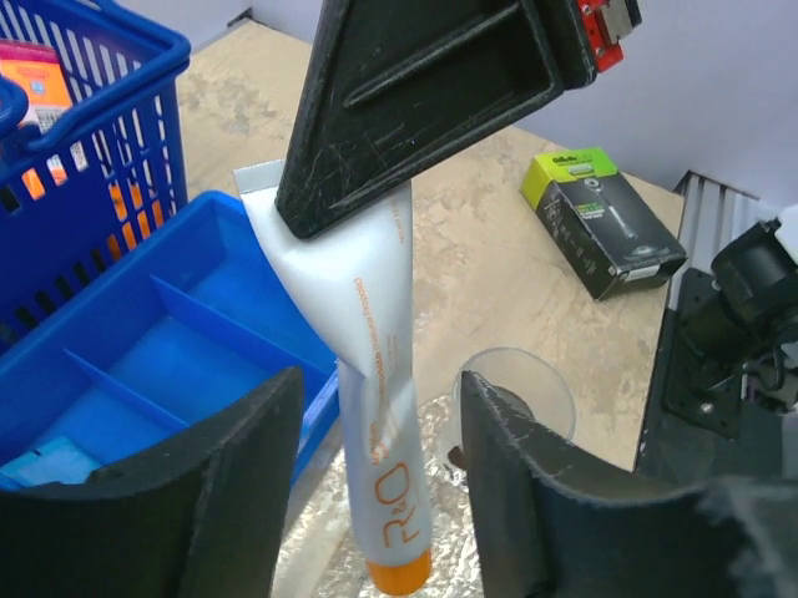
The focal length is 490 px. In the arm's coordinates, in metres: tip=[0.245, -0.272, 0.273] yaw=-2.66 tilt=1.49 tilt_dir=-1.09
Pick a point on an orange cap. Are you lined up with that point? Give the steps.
Orange cap: pixel (400, 579)
Going straight down, the gripper lands at: (380, 383)
Gap right in the image ≈ 0.012 m
Gap up in the image ≈ -0.046 m
Image right, in the arm's axes = (cos(yaw), sin(yaw)) = (cos(-2.66), sin(-2.66)) = (-0.886, -0.463)
Image up, in the arm's axes = (-sin(yaw), cos(yaw)) = (0.463, -0.886)
Move = gap right * image right + gap up * image up = 0.012 * (-0.886, -0.463) + (-0.046) * (0.463, -0.886) = (-0.032, 0.035) m
Goal = tip + move = (0.245, -0.272) + (-0.032, 0.035) = (0.213, -0.237) m
Length of the move = sqrt((-0.032)^2 + 0.035^2) = 0.047 m
Lined up (within 0.02 m)? 0.047 >= 0.02, so no
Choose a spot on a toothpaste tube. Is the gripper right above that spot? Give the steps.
Toothpaste tube: pixel (347, 279)
Going straight down, the gripper lands at: (380, 383)
Gap right in the image ≈ -0.011 m
Gap up in the image ≈ 0.016 m
Image right, in the arm's axes = (cos(yaw), sin(yaw)) = (cos(-2.66), sin(-2.66)) = (-0.886, -0.463)
Image up, in the arm's axes = (-sin(yaw), cos(yaw)) = (0.463, -0.886)
Move = gap right * image right + gap up * image up = -0.011 * (-0.886, -0.463) + 0.016 * (0.463, -0.886) = (0.017, -0.009) m
Goal = tip + move = (0.245, -0.272) + (0.017, -0.009) = (0.262, -0.281) m
Length of the move = sqrt(0.017^2 + (-0.009)^2) = 0.019 m
Lined up (within 0.02 m)? 0.019 < 0.02, so yes
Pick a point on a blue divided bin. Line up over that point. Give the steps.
Blue divided bin: pixel (190, 323)
Going straight down, the gripper lands at: (380, 383)
Gap right in the image ≈ -0.159 m
Gap up in the image ≈ 0.170 m
Image right, in the arm's axes = (cos(yaw), sin(yaw)) = (cos(-2.66), sin(-2.66)) = (-0.886, -0.463)
Image up, in the arm's axes = (-sin(yaw), cos(yaw)) = (0.463, -0.886)
Move = gap right * image right + gap up * image up = -0.159 * (-0.886, -0.463) + 0.170 * (0.463, -0.886) = (0.220, -0.077) m
Goal = tip + move = (0.245, -0.272) + (0.220, -0.077) = (0.465, -0.349) m
Length of the move = sqrt(0.220^2 + (-0.077)^2) = 0.233 m
Lined up to begin with (within 0.02 m)? 0.233 >= 0.02, so no
